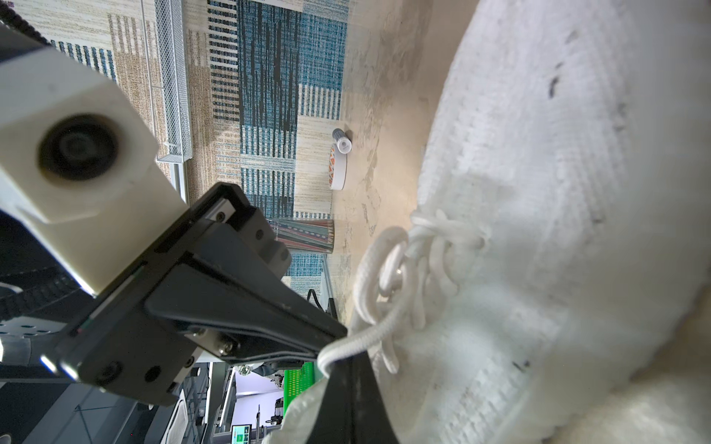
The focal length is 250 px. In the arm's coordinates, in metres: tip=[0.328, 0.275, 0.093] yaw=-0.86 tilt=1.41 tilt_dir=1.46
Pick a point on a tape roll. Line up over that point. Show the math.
Tape roll: pixel (339, 169)
Where the gripper would land: (395, 359)
Error right in the image ≈ -0.329 m
Error up in the image ≈ 0.270 m
Image right, in the arm's axes = (cos(yaw), sin(yaw)) = (cos(-0.86), sin(-0.86)) = (0.652, -0.758)
Image up, in the arm's axes = (-sin(yaw), cos(yaw)) = (0.758, 0.652)
Move = error right × image right + error up × image up = -0.329 × (0.652, -0.758) + 0.270 × (0.758, 0.652) = (-0.010, 0.425) m
Goal = tip + move = (0.328, 0.275) + (-0.010, 0.425) = (0.318, 0.700) m
Distance to move = √((-0.010)² + 0.425²) = 0.425 m
Lined up to begin with (within 0.02 m)? 0.425 ≥ 0.02, so no
